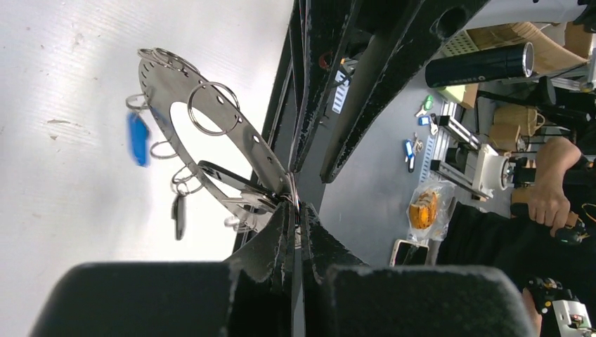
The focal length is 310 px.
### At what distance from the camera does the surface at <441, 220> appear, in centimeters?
78.4 centimeters.

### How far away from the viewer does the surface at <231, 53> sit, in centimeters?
41.2 centimeters.

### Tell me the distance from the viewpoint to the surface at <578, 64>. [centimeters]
70.9 centimeters.

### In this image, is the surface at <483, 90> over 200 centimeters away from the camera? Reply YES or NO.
YES.

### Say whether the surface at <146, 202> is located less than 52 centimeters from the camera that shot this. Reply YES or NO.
YES.

